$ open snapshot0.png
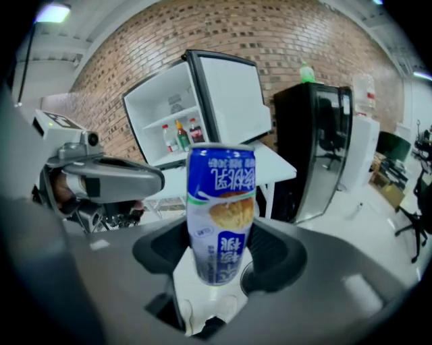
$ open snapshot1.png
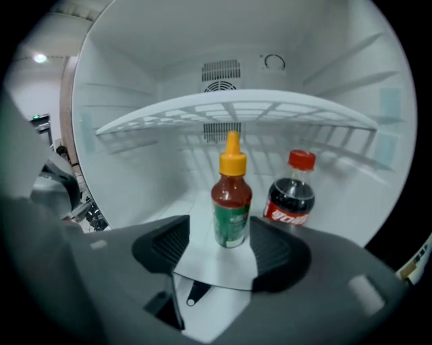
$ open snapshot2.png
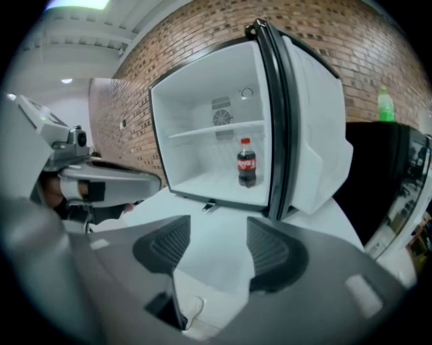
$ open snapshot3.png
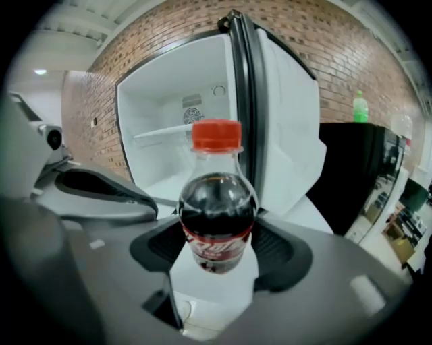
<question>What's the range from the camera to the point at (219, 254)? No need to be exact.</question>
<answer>~64 mm</answer>
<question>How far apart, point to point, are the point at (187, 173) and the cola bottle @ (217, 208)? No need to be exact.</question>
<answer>~450 mm</answer>
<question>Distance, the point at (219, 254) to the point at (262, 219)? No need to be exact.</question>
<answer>~43 mm</answer>
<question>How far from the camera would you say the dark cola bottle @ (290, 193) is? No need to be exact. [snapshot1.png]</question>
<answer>~99 mm</answer>
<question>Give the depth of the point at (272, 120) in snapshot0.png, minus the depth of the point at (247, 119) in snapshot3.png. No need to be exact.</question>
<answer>578 mm</answer>
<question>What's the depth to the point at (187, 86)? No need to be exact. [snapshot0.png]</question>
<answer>~494 mm</answer>
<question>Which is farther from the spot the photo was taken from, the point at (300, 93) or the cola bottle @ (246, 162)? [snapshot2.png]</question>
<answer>the cola bottle @ (246, 162)</answer>
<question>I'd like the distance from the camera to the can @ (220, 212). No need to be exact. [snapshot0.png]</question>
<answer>~63 mm</answer>
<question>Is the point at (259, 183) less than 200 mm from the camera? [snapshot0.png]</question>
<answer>no</answer>
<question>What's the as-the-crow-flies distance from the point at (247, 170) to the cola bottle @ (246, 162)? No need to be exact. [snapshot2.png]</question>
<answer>~24 mm</answer>
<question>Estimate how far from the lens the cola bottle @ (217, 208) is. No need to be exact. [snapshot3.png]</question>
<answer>~57 mm</answer>
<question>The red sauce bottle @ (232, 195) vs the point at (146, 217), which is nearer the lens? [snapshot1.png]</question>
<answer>the red sauce bottle @ (232, 195)</answer>
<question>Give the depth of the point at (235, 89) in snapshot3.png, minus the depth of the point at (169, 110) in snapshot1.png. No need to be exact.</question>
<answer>96 mm</answer>
